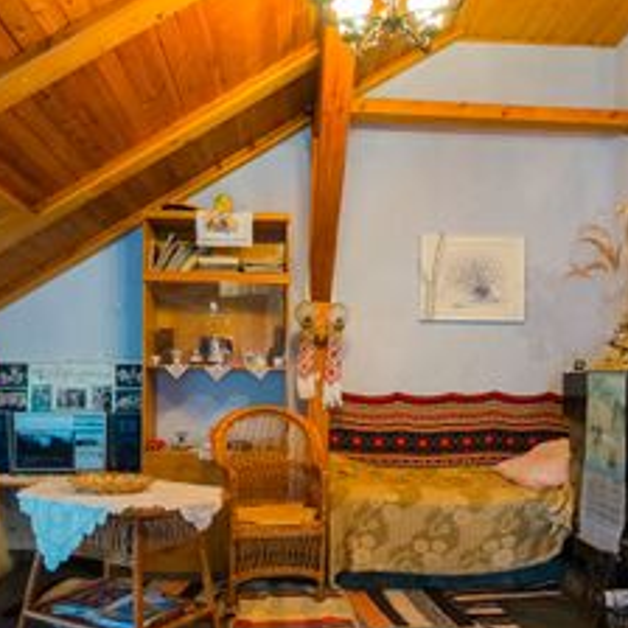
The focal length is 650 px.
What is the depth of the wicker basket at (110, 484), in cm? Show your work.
Opposite edges: (70, 483), (151, 483)
True size ≈ 31.8 cm
Apparent size = 151 - 70 = 81 px
Depth = focal length * true size / apparent size = 650 * 31.8 / 81 = 255.2 cm
